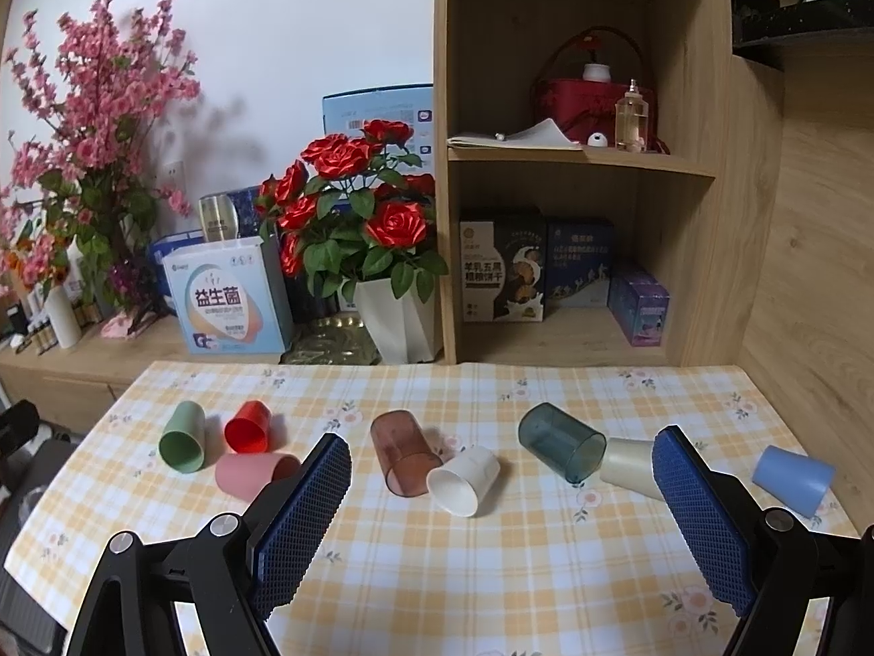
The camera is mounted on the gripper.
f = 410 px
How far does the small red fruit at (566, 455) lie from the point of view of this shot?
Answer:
Not visible
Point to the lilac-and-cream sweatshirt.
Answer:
Not in frame
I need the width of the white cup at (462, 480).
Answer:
2.2 inches
